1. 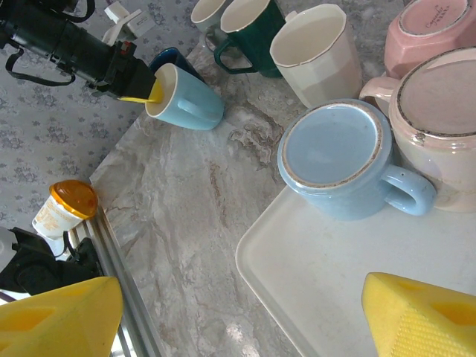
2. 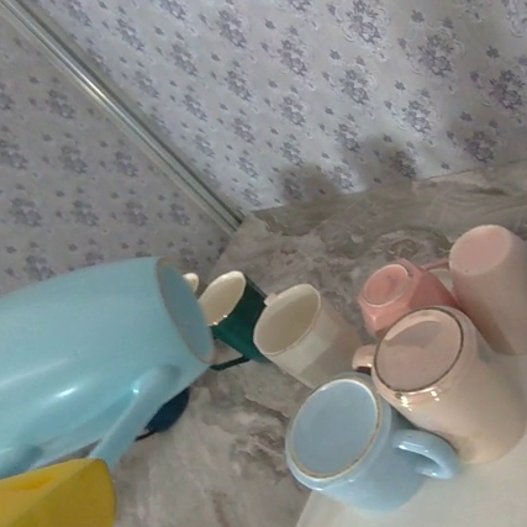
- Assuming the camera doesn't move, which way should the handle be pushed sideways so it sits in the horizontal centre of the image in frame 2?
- left
